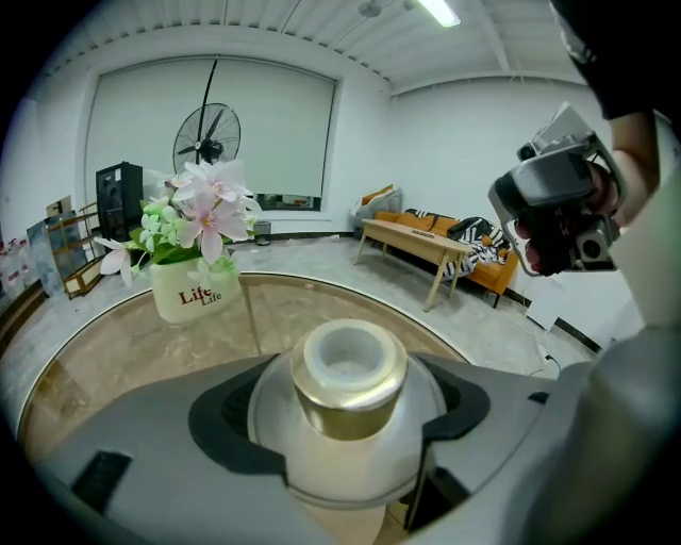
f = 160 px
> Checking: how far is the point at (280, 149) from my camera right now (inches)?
Maybe 72.4 inches.
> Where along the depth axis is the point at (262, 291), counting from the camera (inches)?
Its depth is about 10.6 inches.
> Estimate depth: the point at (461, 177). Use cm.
Approximately 171.2 centimeters.
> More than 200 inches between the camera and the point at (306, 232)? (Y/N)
N
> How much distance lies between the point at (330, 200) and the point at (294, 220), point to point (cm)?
They're about 66.6 centimeters apart.
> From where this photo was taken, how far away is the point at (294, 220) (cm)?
226.3 centimeters or so.
